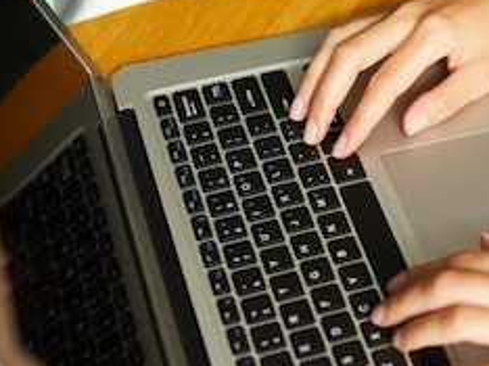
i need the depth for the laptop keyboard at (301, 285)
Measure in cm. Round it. 77
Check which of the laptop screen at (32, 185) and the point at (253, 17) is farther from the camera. point at (253, 17)
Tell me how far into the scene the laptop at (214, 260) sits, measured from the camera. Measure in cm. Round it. 78
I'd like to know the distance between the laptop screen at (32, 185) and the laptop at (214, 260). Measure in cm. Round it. 12
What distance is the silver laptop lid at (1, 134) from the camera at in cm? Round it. 67
